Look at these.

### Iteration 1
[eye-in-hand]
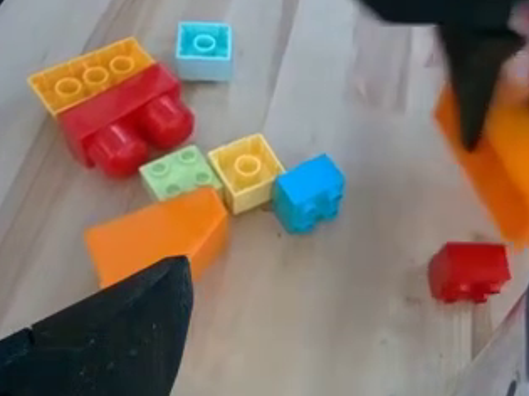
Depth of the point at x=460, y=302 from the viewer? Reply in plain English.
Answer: About 28.0 cm from the camera.
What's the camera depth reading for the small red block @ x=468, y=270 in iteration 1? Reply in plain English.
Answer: Its depth is about 25.8 cm.

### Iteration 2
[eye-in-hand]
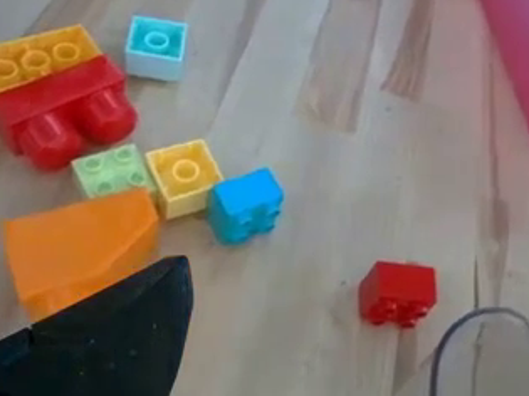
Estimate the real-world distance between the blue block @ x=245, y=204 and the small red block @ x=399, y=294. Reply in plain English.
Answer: It comes to 8.8 cm.
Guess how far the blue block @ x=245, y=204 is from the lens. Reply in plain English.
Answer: The depth is 27.7 cm.
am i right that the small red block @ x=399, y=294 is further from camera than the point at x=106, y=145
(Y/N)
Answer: N

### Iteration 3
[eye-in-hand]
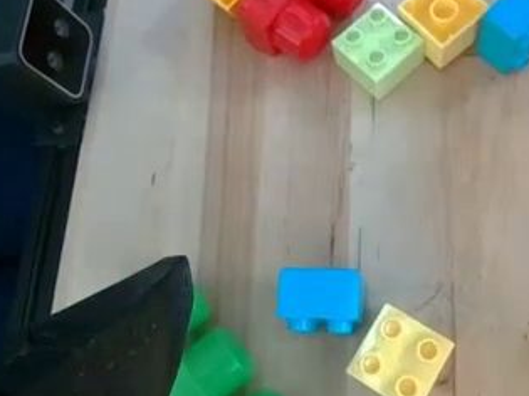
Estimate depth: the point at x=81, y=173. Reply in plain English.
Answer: The camera is 29.3 cm from the point at x=81, y=173.
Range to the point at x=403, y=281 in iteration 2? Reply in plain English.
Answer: That's 26.7 cm.
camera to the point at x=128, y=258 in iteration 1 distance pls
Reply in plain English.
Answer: Somewhere near 25.4 cm.

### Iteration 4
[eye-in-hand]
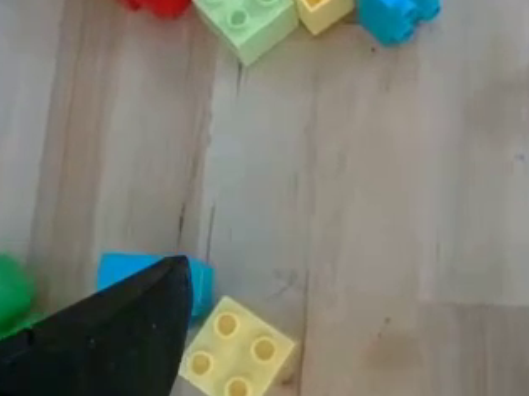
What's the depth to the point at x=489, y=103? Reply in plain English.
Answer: About 22.2 cm.
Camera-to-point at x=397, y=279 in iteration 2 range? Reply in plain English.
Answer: 26.7 cm, roughly.
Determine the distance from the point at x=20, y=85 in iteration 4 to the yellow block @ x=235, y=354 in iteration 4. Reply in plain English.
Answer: Best guess: 15.8 cm.
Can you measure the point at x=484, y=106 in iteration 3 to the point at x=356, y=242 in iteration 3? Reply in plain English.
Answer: roughly 9.0 cm
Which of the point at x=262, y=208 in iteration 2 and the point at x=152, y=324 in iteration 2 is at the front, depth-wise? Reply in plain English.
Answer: The closer one is the point at x=152, y=324 in iteration 2.
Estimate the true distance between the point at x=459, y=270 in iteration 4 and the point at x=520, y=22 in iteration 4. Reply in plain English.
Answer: Looks like 11.5 cm.
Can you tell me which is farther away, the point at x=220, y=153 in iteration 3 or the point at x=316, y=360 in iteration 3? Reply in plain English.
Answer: The point at x=220, y=153 in iteration 3 is farther.
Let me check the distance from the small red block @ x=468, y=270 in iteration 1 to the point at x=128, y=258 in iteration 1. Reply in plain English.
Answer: ~15.9 cm
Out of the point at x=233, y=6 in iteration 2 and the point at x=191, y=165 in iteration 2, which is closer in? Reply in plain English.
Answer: the point at x=191, y=165 in iteration 2
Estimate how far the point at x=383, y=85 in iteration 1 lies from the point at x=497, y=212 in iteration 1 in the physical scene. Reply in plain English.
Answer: Somewhere around 13.6 cm.
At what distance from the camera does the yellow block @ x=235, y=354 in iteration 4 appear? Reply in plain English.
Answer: Roughly 19.7 cm from the viewpoint.
